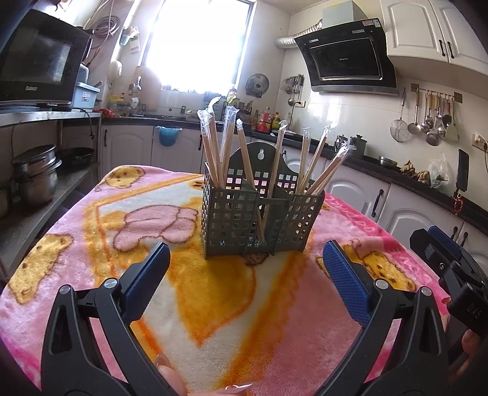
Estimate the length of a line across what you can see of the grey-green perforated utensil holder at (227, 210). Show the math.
Actual size: about 17.5 cm
Edges: (259, 142), (265, 252)
Apparent size = sqrt((265 - 259)^2 + (252 - 142)^2) = 110 px
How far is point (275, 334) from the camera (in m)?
0.153
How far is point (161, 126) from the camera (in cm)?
123.3
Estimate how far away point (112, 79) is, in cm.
115.4
